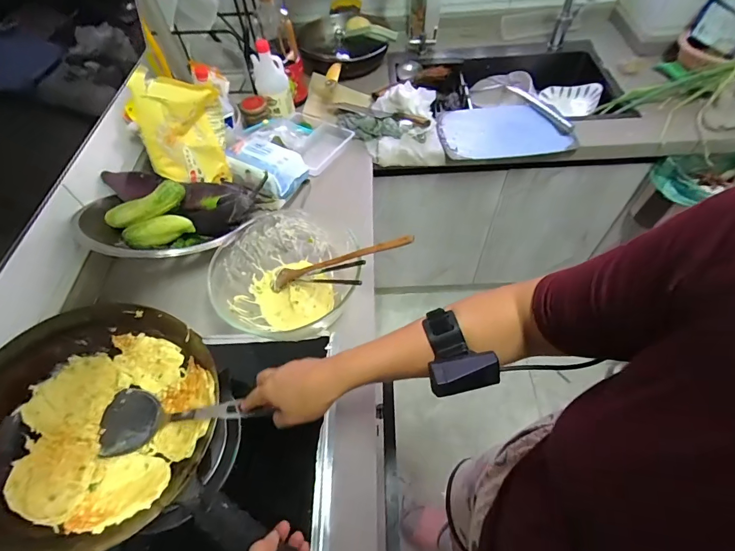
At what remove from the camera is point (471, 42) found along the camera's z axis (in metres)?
1.32

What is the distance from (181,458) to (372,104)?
990 mm

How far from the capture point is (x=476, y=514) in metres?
0.45

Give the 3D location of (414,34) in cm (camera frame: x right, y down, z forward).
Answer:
(16.1, -82.2, 129.7)

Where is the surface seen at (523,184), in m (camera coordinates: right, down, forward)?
(0.458, -0.269, 1.119)

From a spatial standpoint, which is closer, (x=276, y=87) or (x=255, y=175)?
(x=255, y=175)

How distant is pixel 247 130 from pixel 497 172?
68.2 cm

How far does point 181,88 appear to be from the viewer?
0.74m

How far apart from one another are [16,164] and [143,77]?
2.218 feet

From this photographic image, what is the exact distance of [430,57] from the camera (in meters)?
1.26

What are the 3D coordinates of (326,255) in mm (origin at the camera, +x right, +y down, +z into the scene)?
(-84, -41, 773)

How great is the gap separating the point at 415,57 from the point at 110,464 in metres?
1.33

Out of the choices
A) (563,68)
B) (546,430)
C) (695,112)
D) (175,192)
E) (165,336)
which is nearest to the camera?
(546,430)

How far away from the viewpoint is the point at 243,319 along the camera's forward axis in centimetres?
68.2

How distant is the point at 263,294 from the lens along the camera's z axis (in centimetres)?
75.1

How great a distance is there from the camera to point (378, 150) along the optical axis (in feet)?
3.26

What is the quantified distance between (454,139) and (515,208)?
329 millimetres

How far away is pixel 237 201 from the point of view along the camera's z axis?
797 millimetres

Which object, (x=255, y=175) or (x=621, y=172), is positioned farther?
(x=621, y=172)

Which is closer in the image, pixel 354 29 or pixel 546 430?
pixel 546 430

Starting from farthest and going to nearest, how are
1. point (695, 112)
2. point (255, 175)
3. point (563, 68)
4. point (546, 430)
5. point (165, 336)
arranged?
point (563, 68) → point (695, 112) → point (255, 175) → point (165, 336) → point (546, 430)

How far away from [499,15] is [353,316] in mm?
1214

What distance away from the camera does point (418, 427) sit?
1377 millimetres
